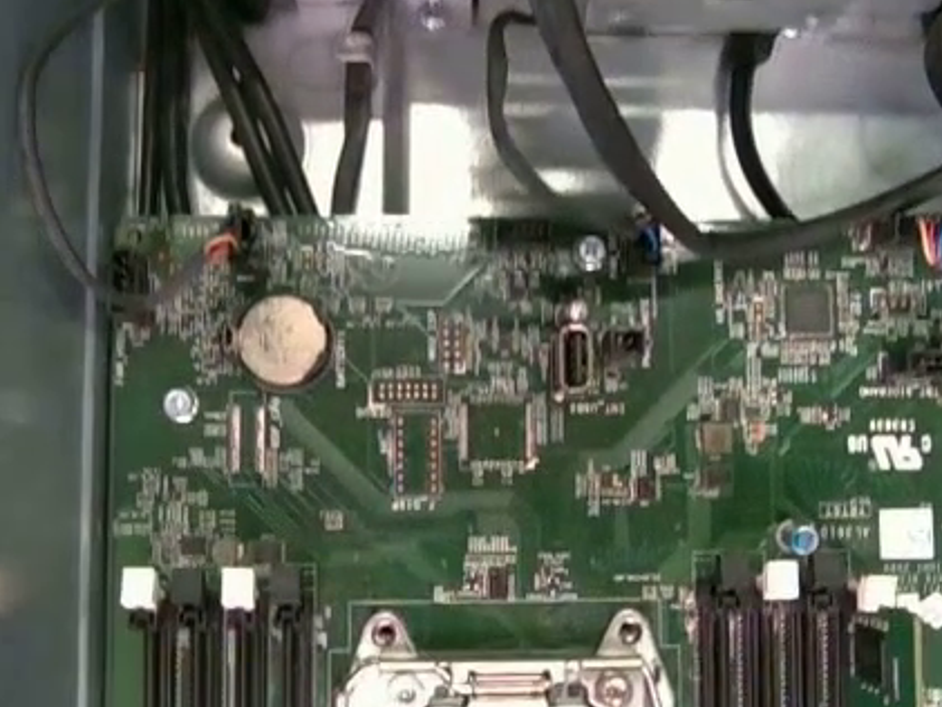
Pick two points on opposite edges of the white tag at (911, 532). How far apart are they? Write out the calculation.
Actual size: about 1.4 cm
Edges: (878, 532), (934, 532)
Size in the image = 934 - 878 = 56 px
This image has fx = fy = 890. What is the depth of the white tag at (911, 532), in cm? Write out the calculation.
Depth = focal length * actual size / size in the image = 890 * 1.4 / 56 = 22.2 cm
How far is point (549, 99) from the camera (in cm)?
22.5
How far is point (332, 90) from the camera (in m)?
0.226
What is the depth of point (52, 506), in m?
0.180
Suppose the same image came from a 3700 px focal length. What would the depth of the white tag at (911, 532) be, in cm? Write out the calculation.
Depth = focal length * actual size / size in the image = 3700 * 1.4 / 56 = 92.5 cm
